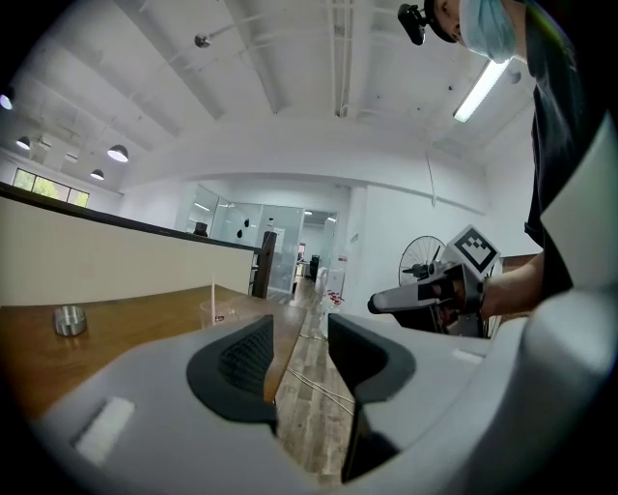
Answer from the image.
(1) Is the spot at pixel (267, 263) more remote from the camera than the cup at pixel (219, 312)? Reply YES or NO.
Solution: YES
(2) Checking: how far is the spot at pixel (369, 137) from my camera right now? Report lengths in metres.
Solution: Maybe 1.900 metres.
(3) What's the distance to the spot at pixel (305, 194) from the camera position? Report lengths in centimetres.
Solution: Around 393.9 centimetres.
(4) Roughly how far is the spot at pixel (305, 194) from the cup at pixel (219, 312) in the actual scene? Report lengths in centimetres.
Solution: My estimate is 395.8 centimetres.
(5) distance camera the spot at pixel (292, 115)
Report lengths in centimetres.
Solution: Looks like 211.2 centimetres.
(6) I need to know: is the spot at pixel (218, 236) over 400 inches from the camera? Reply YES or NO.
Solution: NO
